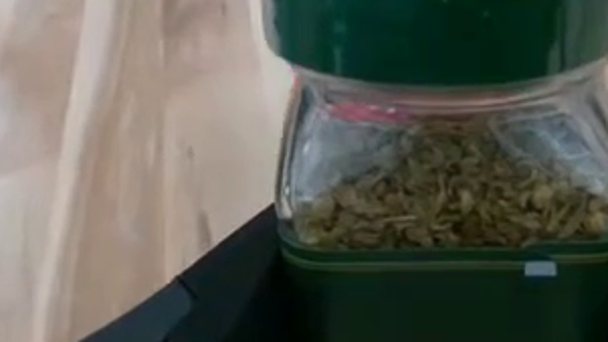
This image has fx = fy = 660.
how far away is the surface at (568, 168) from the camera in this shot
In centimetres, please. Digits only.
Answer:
6.9
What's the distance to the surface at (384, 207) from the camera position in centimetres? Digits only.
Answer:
7.3
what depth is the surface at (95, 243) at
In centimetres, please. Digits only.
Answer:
24.3
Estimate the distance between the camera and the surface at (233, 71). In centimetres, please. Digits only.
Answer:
28.8
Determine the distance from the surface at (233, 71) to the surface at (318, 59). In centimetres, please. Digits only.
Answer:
22.4
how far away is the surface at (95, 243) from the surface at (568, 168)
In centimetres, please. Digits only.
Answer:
20.3
